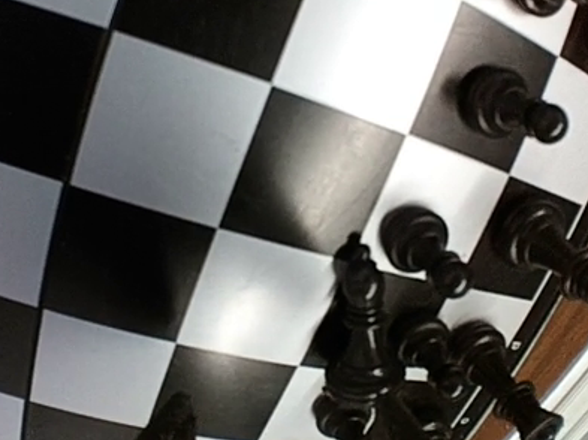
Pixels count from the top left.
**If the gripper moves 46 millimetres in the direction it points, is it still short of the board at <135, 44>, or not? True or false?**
false

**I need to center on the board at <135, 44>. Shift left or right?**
left

